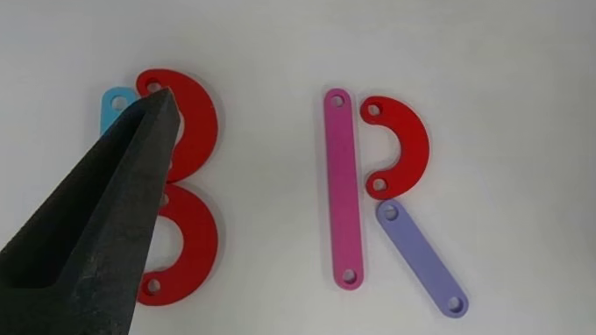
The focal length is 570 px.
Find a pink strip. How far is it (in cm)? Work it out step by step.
Pixel: (343, 184)
Edges: (336, 88), (349, 290)
Size in the image = sqrt((349 - 336)**2 + (290 - 88)**2) = 202 px
Actual size ~ 13.0 cm
Distance from the camera = focal length * actual size / size in the image = 570 * 13.0 / 202 = 36.7 cm
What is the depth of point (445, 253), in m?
0.371
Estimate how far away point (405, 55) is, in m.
0.398
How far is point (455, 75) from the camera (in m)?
0.401
